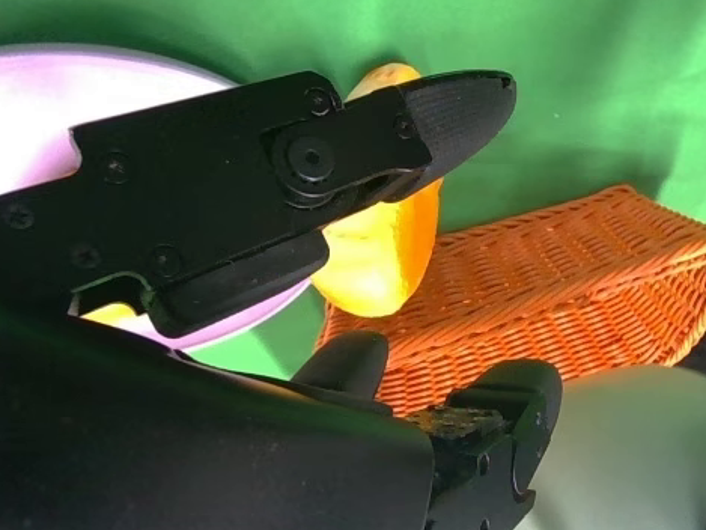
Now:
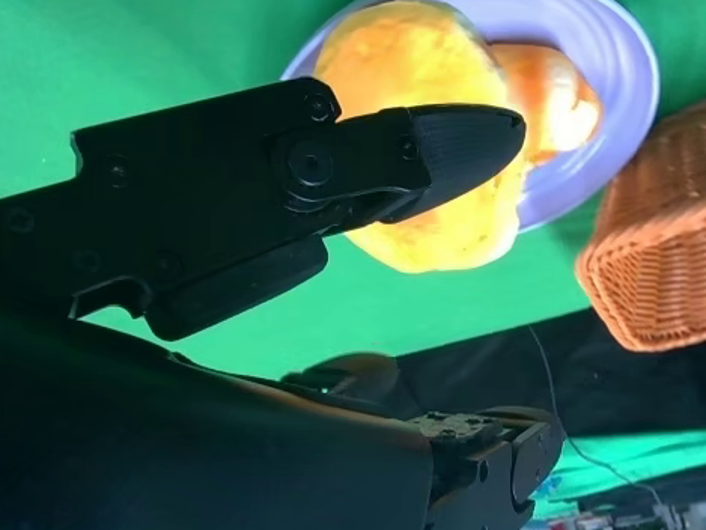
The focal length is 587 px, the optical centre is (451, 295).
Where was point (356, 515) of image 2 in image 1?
on the gripper
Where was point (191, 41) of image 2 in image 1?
out of view
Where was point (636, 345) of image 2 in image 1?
hidden
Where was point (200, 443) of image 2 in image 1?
on the gripper
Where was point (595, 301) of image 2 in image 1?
hidden
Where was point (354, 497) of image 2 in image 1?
on the gripper
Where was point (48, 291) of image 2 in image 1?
on the gripper
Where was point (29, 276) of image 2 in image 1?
on the gripper
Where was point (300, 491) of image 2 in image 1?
on the gripper
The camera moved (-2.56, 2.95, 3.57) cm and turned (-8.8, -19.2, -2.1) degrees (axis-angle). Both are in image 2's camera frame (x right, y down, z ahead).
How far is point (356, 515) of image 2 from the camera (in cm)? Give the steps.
In image 1: it moves with the camera, so can't triangulate
Estimated depth ≈ 7.0 cm
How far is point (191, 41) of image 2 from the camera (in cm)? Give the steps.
In image 1: out of view, so can't triangulate
Estimated depth ≈ 24.9 cm
